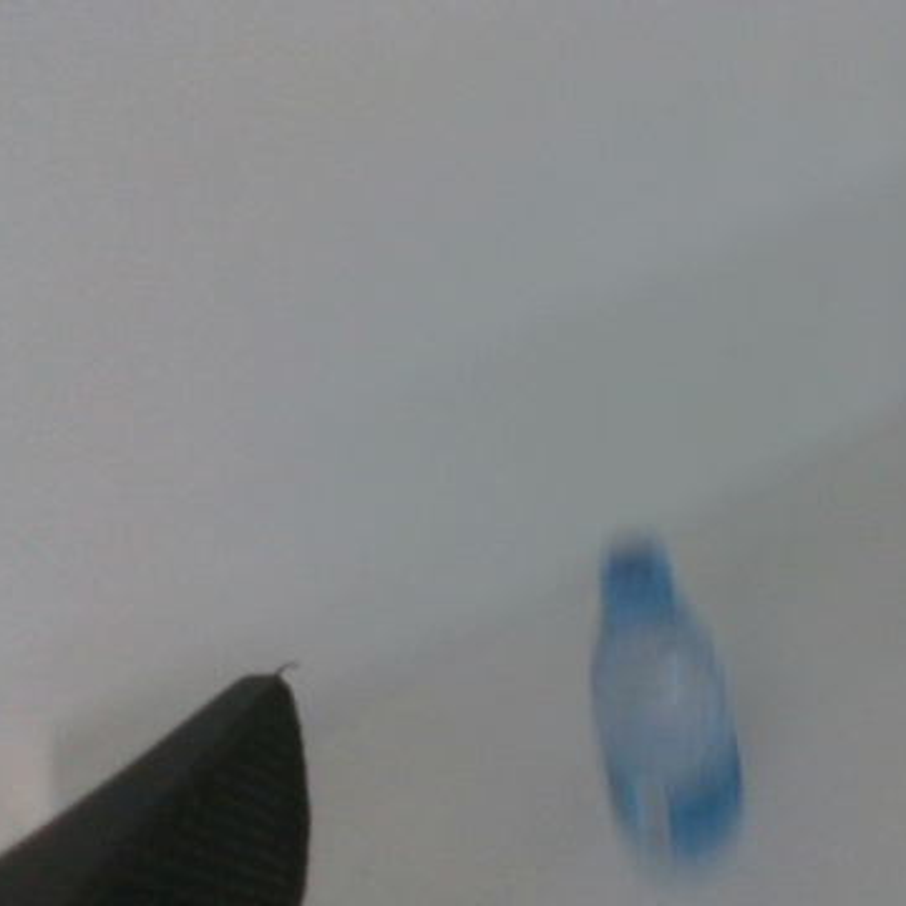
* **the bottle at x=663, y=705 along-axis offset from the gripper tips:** 32.3 cm
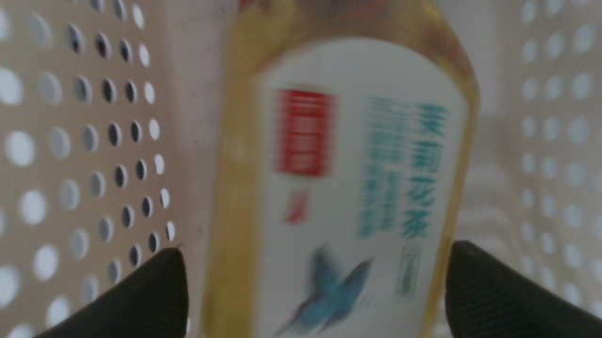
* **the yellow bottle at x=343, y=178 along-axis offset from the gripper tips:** 0.9 cm
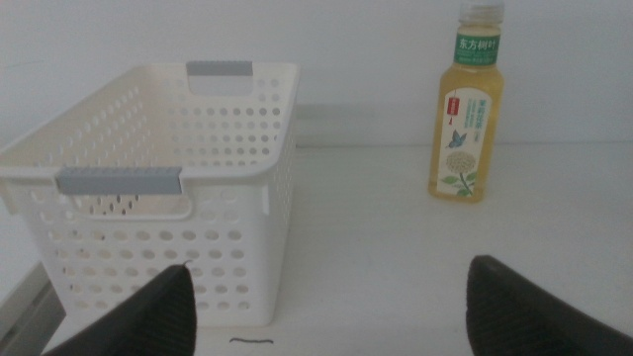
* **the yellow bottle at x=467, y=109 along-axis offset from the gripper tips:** 34.1 cm
